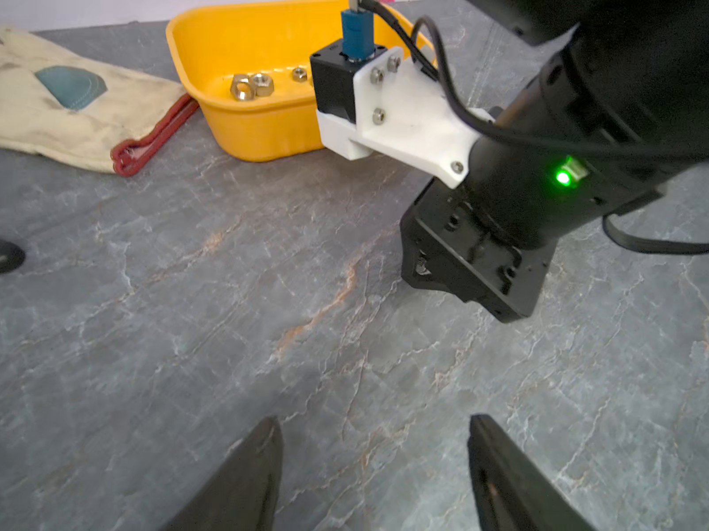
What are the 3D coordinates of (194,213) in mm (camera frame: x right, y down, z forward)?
(-135, -42, 262)

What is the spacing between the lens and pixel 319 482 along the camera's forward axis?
0.175m

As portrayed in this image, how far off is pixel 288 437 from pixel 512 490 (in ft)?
0.496

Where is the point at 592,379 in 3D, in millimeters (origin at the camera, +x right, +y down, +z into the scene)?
(179, 80, 214)

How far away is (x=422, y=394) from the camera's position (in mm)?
202

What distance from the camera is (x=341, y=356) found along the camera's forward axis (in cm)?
21.1

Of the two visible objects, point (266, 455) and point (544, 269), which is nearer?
point (266, 455)

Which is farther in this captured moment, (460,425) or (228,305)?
(228,305)

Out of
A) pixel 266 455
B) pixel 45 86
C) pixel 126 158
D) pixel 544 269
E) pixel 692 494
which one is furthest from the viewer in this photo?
pixel 45 86

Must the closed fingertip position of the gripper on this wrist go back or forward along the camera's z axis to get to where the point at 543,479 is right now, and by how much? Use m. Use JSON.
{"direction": "back", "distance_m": 0.031}

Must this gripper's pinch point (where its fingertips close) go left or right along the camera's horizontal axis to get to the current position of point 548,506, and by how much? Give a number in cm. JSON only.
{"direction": "right", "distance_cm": 3.3}

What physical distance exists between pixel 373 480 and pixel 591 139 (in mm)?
190

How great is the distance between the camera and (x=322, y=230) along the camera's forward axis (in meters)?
0.263

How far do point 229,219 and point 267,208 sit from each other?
3.3cm

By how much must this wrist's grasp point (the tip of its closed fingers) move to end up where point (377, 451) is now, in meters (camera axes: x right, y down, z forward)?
(0.009, 0.058, 0.088)

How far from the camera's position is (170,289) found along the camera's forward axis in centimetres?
22.7

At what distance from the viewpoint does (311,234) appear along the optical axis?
0.854ft

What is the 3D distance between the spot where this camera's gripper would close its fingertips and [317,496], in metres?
0.109

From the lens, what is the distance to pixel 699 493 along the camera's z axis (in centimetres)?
18.1

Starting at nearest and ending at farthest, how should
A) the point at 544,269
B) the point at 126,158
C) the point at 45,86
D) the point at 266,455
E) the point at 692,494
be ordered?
1. the point at 266,455
2. the point at 544,269
3. the point at 692,494
4. the point at 126,158
5. the point at 45,86

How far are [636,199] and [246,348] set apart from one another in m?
0.221

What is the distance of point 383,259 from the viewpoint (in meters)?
0.252

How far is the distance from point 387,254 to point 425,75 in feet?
0.435

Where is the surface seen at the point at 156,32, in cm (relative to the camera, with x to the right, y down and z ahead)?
(-25.4, -28.2, 39.7)

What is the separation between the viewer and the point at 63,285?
0.223 metres

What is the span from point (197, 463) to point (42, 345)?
0.415 ft

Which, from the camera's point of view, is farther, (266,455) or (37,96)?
(37,96)
